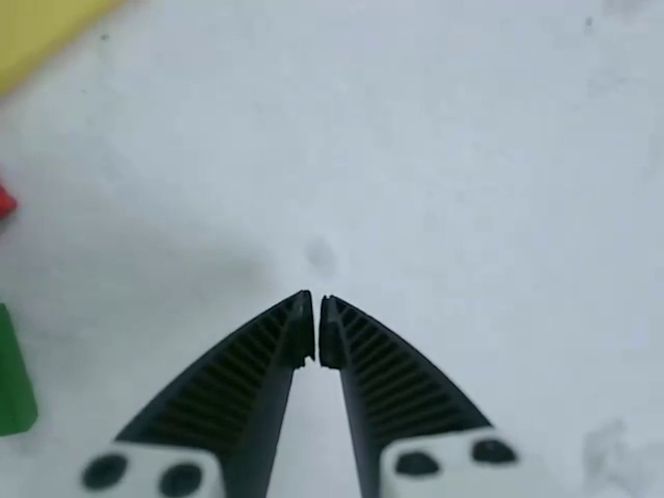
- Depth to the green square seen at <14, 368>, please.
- 127 mm.
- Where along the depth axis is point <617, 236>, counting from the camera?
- 165 mm.
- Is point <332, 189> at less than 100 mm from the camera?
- No.
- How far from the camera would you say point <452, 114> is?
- 144 mm.
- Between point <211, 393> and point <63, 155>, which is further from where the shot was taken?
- Point <63, 155>.
